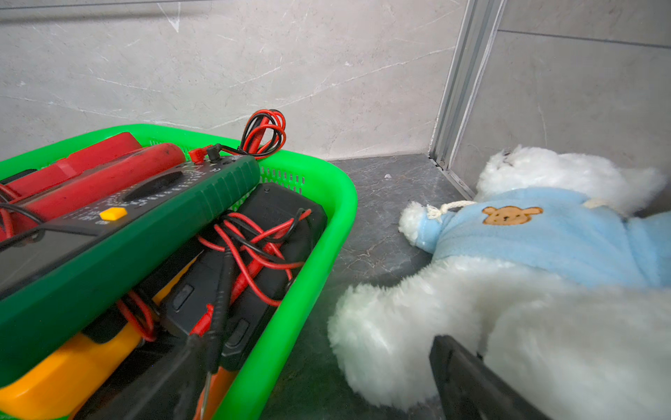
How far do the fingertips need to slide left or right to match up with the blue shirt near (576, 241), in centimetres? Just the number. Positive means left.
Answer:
-16.5
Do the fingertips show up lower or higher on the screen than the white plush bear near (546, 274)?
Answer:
lower
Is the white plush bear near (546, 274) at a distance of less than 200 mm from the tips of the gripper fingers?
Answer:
yes
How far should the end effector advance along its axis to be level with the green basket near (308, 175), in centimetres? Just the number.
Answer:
16.5
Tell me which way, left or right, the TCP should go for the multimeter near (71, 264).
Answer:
left
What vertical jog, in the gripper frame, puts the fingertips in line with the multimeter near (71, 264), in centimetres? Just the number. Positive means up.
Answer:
2.6
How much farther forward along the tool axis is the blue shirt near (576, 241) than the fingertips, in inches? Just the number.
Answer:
2.7
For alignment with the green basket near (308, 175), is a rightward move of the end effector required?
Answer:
no
